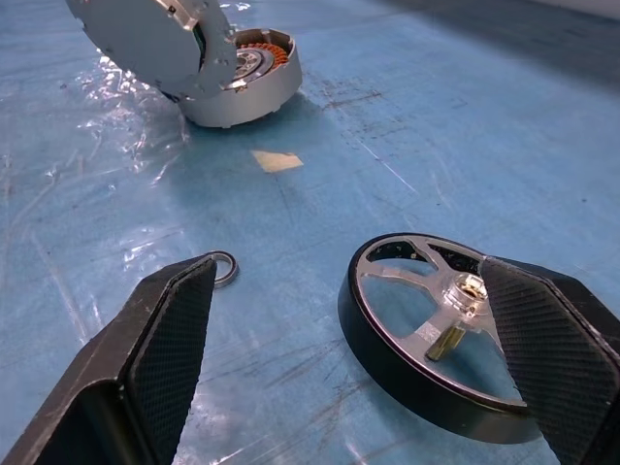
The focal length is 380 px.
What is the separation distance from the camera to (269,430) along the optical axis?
0.424 ft

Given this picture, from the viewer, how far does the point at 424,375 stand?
0.348 ft

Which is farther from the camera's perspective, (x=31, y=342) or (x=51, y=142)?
(x=51, y=142)

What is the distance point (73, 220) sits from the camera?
207 millimetres

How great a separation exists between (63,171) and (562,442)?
0.275m

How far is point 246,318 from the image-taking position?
0.161 m

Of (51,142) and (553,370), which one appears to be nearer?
(553,370)

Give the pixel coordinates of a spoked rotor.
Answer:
(436, 329)

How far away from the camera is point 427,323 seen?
12.2cm

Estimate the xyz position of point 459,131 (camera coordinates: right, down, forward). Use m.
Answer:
(0.108, -0.073, 0.277)

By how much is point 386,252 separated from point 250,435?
0.273ft

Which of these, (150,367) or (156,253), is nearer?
(150,367)

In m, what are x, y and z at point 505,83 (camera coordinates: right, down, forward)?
(0.172, -0.131, 0.339)

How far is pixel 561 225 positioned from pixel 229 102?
20.6cm

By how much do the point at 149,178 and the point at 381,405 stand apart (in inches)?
7.27

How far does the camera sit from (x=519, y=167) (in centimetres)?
24.7

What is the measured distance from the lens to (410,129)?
0.275m

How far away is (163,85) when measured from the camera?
0.765ft
